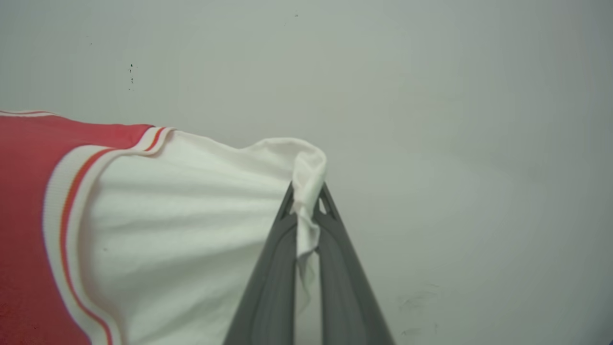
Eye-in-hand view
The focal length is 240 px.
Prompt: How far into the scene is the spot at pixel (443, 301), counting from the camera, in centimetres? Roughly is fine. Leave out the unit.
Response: 53

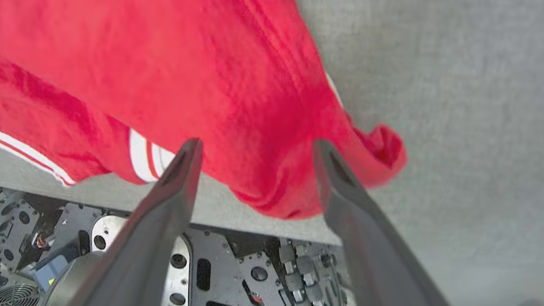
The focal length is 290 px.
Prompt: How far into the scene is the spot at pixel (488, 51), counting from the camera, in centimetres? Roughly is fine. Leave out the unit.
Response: 12

